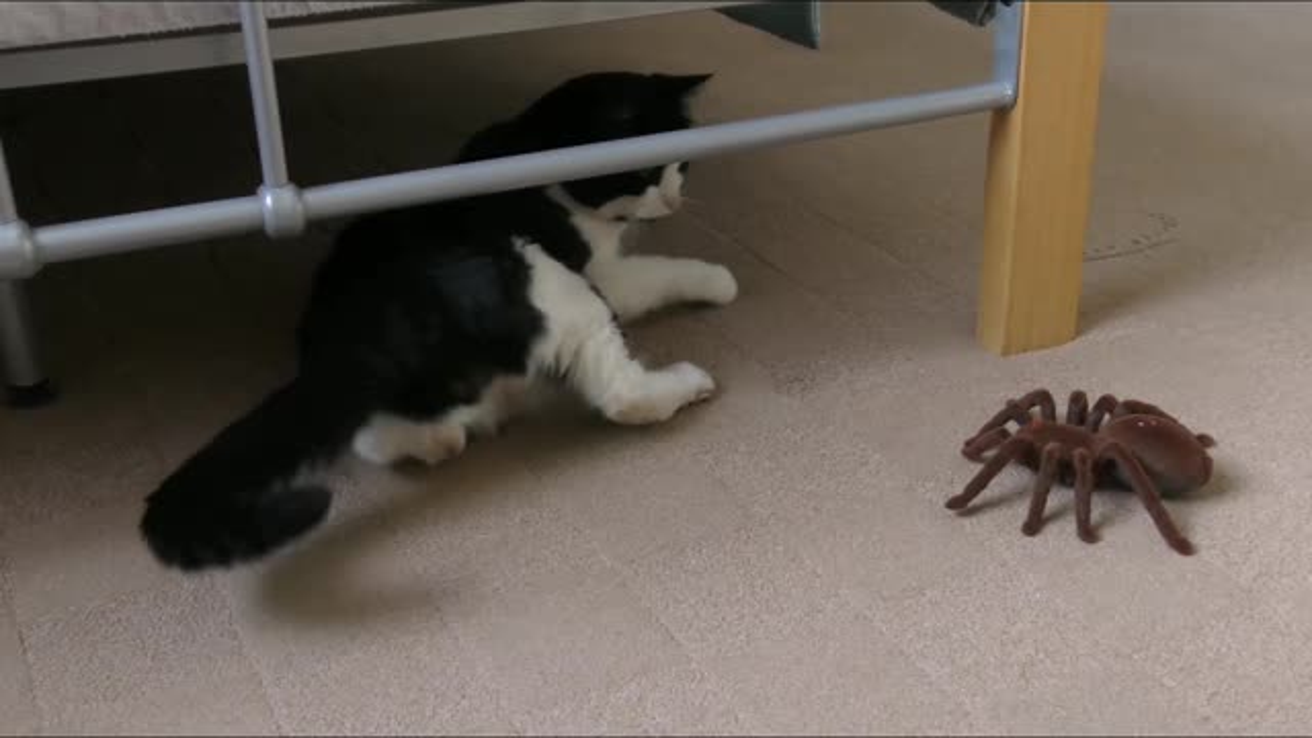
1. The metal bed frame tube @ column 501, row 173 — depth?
Approx. 152.8 centimetres.
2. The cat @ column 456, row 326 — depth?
Approx. 156.5 centimetres.
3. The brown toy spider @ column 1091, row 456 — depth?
Approx. 152.3 centimetres.
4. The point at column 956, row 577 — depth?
Approx. 148.1 centimetres.
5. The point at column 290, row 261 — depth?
Approx. 198.7 centimetres.
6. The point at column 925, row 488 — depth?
Approx. 157.7 centimetres.
